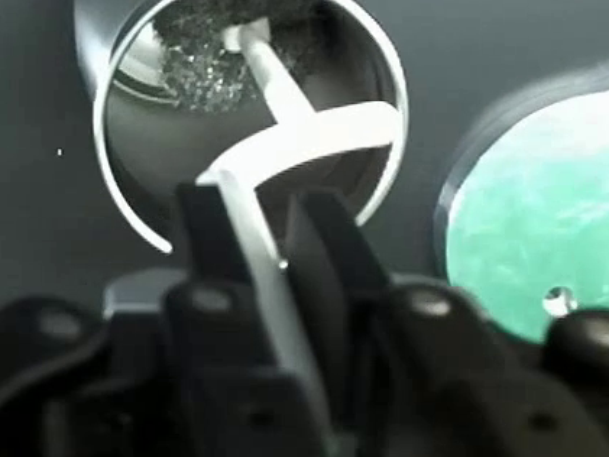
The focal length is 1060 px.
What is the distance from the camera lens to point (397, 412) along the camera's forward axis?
0.127 meters

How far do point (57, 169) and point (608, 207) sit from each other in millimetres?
268

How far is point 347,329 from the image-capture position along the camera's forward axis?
0.468 feet

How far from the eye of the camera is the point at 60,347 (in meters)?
0.114

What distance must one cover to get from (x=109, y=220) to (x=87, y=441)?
0.421 m

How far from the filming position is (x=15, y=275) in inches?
21.00

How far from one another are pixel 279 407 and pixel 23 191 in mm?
440

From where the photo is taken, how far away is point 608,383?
12.7 centimetres

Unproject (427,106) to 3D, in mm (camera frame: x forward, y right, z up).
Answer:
(544, 58, 61)

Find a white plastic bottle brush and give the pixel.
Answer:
(297, 141)

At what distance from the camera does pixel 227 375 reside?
0.353ft

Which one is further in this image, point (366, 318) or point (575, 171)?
point (575, 171)

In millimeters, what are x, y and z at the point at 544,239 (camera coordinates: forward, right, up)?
(557, 113, -4)

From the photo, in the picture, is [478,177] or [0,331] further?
[478,177]

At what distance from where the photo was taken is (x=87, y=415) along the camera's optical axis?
118 mm

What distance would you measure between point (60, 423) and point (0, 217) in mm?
426

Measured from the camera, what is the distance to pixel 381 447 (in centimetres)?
13.6
